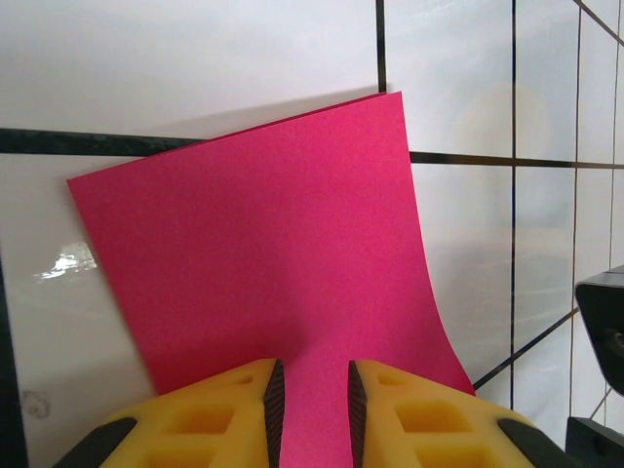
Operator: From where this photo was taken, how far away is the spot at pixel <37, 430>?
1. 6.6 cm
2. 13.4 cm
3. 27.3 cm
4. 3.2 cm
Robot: 1
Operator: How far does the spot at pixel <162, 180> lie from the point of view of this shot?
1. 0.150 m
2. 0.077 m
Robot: 2
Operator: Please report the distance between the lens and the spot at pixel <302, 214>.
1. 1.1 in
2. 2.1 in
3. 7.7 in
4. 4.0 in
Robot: 4
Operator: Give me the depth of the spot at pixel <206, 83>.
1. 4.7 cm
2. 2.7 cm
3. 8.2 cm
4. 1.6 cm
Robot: 3
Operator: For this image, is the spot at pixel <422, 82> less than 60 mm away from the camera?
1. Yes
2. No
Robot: 2
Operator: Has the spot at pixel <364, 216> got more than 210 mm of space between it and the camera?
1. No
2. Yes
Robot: 1
